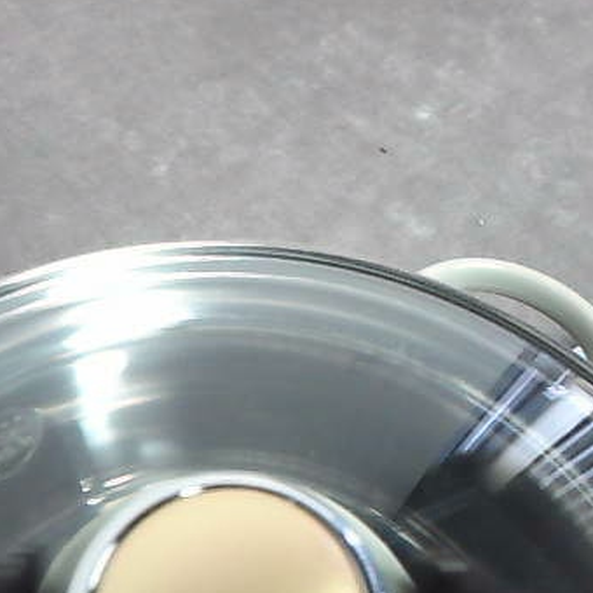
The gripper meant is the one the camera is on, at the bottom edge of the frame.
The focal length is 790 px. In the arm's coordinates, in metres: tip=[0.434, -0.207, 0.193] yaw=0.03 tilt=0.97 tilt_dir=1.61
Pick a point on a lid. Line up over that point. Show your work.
Lid: pixel (82, 381)
Spot straight below the gripper: (228, 569)
Gap right in the image ~ -0.039 m
Gap up in the image ~ 0.071 m
Image right, in the arm's axes = (cos(yaw), sin(yaw)) = (cos(0.03), sin(0.03)) = (1.000, 0.030)
Image up, in the arm's axes = (-sin(yaw), cos(yaw)) = (-0.030, 1.000)
Move = gap right * image right + gap up * image up = -0.039 * (1.000, 0.030) + 0.071 * (-0.030, 1.000) = (-0.041, 0.070) m
Goal = tip + move = (0.434, -0.207) + (-0.041, 0.070) = (0.393, -0.137) m
Length of the move = sqrt((-0.041)**2 + 0.070**2) = 0.081 m
Lined up to begin with (within 0.02 m)? 0.081 >= 0.02, so no
